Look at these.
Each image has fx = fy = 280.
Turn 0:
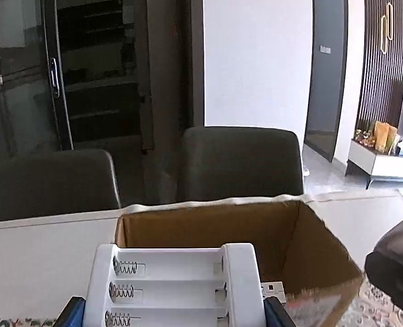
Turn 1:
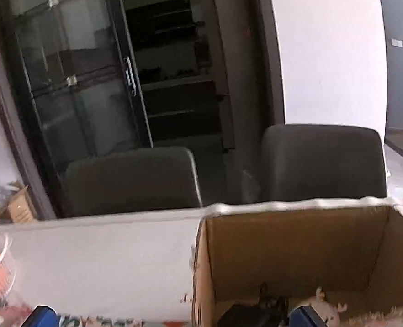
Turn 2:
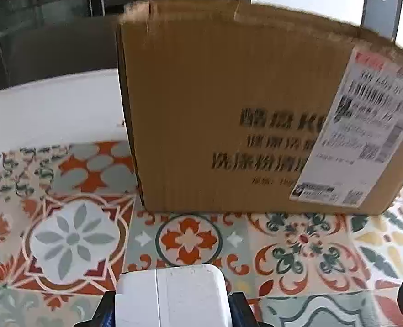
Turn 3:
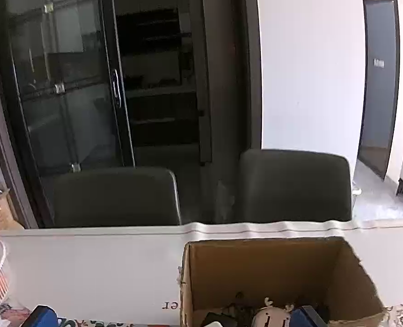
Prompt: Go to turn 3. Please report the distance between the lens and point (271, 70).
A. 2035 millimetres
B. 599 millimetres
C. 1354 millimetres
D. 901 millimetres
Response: C.

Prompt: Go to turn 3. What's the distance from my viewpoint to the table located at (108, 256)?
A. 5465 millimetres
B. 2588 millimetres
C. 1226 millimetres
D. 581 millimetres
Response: D.

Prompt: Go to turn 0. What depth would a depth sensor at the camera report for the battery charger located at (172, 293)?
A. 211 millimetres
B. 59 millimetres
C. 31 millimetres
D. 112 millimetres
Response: D.

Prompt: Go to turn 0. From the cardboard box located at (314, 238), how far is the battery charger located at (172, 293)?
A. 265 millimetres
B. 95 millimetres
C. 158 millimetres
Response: A.

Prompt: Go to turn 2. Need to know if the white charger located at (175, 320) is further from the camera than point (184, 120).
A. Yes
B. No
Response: B.

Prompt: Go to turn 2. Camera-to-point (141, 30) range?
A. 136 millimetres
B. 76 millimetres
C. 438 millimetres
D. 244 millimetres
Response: A.

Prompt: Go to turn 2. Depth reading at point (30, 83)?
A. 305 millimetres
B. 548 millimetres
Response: B.

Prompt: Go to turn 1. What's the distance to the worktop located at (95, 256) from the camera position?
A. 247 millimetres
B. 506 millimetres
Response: B.

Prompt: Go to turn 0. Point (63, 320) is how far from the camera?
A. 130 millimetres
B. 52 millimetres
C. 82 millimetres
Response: C.

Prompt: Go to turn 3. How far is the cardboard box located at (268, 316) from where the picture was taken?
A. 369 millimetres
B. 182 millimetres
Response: A.

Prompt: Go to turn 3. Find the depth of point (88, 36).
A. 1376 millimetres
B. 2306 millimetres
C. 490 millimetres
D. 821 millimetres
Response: A.

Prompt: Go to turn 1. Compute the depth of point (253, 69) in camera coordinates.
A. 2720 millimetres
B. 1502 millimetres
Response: B.

